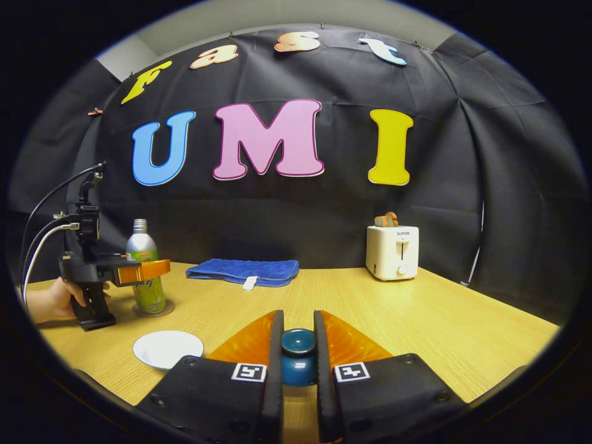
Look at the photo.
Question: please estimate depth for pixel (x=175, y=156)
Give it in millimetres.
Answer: Estimated at 639 mm.

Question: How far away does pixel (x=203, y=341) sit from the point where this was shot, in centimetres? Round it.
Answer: Approximately 23 cm.

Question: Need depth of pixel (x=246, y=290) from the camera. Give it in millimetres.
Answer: Roughly 510 mm from the viewpoint.

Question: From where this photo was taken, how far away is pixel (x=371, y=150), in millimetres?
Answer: Maybe 621 mm.

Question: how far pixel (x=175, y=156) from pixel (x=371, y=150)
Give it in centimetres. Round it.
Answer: 74 cm or so.

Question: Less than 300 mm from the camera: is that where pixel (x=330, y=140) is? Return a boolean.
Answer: false

